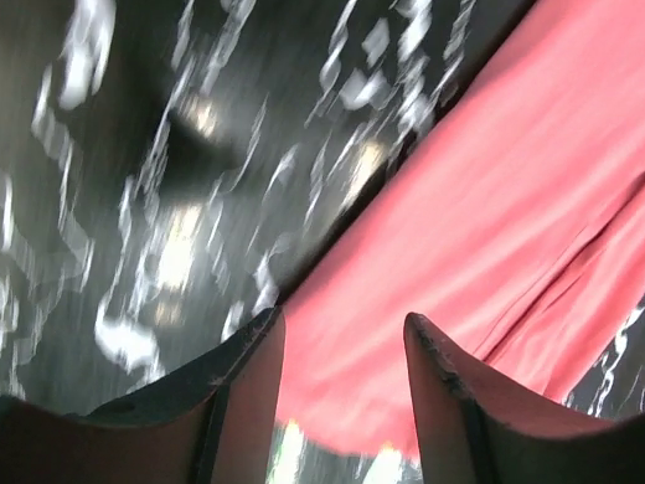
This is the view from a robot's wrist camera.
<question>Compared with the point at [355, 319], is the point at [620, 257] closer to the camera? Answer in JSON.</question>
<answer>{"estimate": false}</answer>
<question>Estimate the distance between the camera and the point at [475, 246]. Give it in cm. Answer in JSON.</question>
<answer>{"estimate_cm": 27.4}</answer>
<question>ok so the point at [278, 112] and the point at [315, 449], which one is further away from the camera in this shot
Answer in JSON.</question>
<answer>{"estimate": "point at [315, 449]"}</answer>
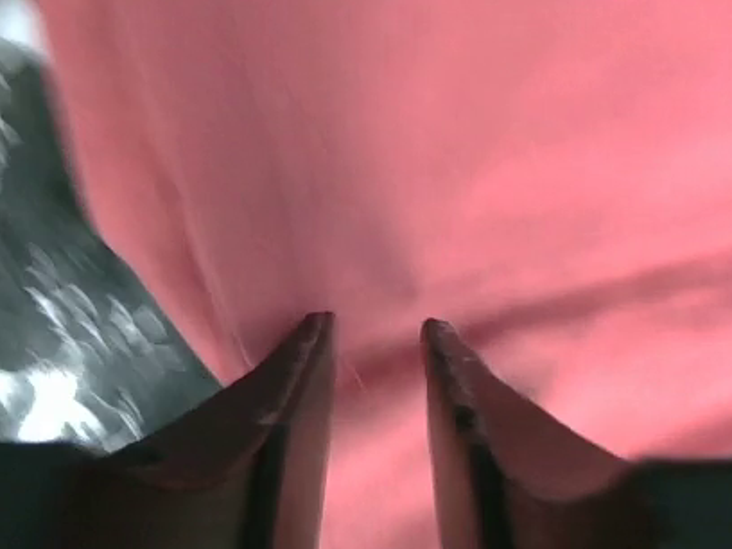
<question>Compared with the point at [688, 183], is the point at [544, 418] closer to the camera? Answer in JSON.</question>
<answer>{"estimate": true}</answer>
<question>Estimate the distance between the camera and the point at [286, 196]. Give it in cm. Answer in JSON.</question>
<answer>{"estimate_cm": 14.4}</answer>
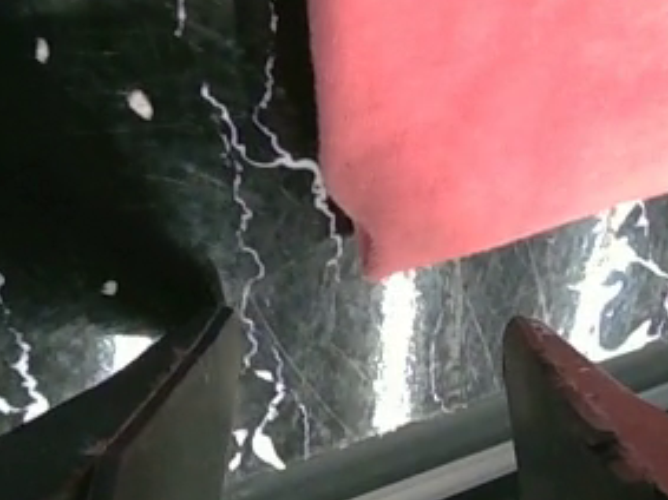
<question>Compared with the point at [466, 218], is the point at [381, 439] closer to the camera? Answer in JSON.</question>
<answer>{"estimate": false}</answer>
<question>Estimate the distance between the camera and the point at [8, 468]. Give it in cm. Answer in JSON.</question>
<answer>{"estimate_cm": 8.3}</answer>
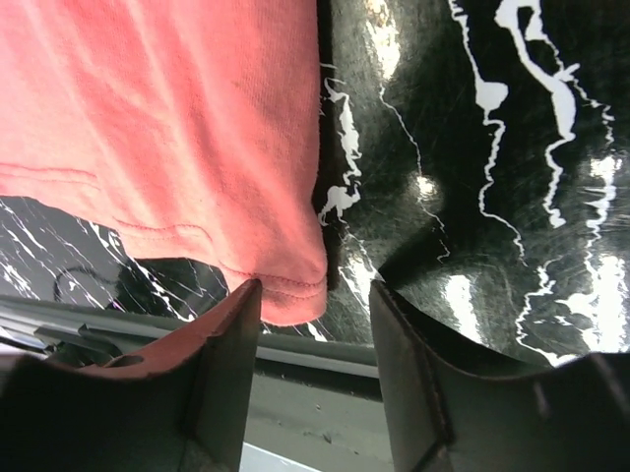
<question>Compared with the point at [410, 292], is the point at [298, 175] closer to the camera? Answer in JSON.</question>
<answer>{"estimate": true}</answer>
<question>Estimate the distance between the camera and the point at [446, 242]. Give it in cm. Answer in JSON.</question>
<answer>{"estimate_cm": 12.3}</answer>
